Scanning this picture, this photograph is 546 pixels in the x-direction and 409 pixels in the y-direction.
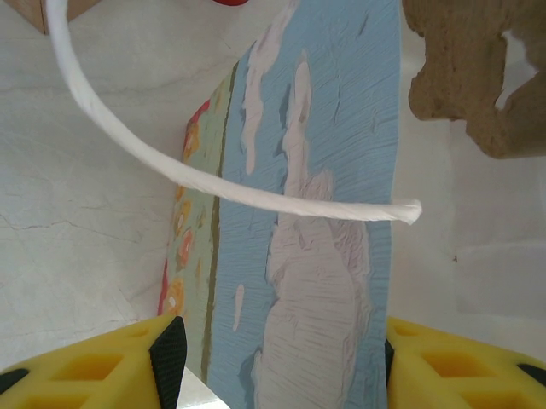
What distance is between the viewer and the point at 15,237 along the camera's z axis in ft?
0.846

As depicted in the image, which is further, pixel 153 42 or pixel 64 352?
pixel 153 42

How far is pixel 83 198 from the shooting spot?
286 mm

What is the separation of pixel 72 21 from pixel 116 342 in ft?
1.124

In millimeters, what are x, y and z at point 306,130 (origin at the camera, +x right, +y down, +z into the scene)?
(13, -26, 115)

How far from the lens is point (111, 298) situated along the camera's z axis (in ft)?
0.926

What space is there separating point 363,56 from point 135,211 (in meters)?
0.263

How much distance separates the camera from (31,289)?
0.256 meters

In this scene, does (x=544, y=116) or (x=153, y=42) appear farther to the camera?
(x=153, y=42)

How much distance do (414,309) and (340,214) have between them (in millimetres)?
436

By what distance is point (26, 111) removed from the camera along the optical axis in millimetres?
277

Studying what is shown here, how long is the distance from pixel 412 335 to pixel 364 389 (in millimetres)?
17

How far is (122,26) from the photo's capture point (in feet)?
1.083

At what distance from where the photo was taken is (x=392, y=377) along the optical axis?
7.0 centimetres

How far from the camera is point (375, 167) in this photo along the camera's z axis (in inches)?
3.31

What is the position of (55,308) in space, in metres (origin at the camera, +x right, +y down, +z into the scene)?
(-0.168, 0.081, 0.262)

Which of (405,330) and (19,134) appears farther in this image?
(19,134)

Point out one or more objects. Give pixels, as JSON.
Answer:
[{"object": "bag", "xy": [324, 170]}]
